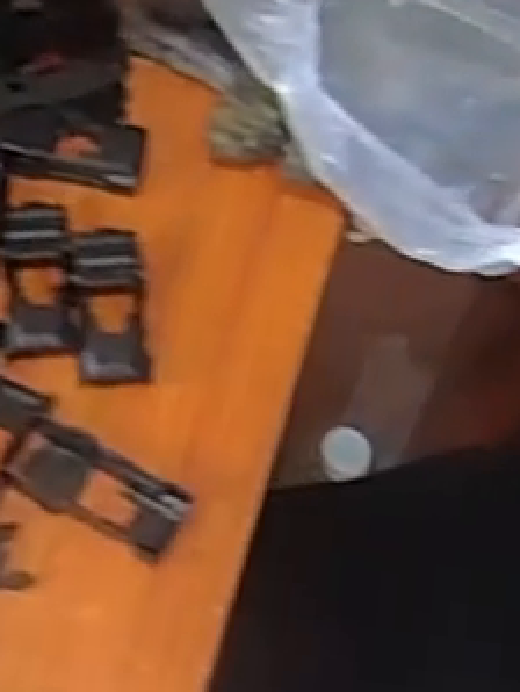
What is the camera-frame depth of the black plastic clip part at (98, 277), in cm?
42.2
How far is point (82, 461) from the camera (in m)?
0.40
